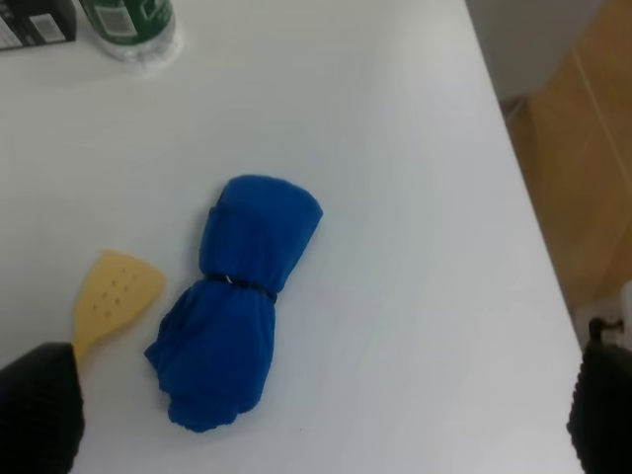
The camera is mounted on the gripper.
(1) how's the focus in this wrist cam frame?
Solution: Slightly soft overall
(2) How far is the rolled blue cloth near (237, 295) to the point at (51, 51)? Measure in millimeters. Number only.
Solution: 268
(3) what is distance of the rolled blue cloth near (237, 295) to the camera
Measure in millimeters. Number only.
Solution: 369
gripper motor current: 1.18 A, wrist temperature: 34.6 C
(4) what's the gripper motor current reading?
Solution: The gripper motor current is 1.18 A.
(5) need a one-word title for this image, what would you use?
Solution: Tabletop
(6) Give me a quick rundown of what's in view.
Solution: A white tabletop takes up most of the frame, with a bundled blue cloth tied by a dark band and a yellow slotted utensil to its left. The bottoms of a green container and a dark box show at the top left. Black gripper fingers poke in at both lower edges, and a tan tiled floor is visible on the right.
